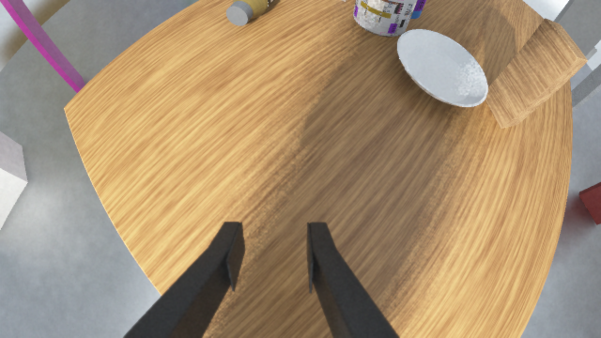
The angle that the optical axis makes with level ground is 69°.
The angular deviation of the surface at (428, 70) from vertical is 90°.
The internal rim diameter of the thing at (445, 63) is 4.6 in.
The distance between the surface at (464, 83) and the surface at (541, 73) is 4.0 in.
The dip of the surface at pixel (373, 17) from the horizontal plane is 90°.
